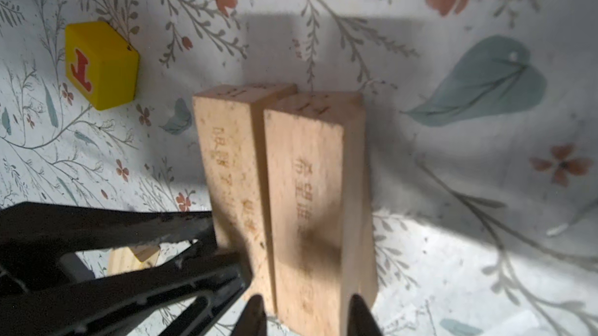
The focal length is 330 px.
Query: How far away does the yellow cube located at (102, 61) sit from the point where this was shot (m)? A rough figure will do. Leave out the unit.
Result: 0.15
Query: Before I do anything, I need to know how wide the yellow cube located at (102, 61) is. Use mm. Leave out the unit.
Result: 35
